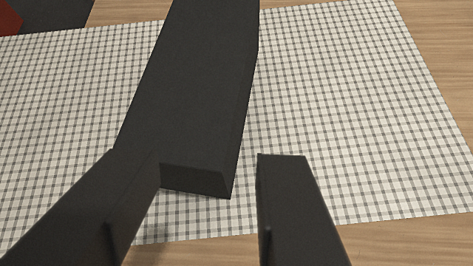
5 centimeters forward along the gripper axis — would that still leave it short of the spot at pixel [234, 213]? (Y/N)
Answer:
Y.
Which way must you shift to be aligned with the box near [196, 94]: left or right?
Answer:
Left.
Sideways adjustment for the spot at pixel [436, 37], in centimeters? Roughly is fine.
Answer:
Right: 24 centimeters.
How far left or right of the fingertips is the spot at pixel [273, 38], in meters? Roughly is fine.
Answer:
Right: 0.05 meters.
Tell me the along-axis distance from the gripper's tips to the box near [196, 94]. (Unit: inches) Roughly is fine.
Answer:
5 inches.
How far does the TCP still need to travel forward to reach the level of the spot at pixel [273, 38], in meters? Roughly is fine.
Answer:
0.28 meters.
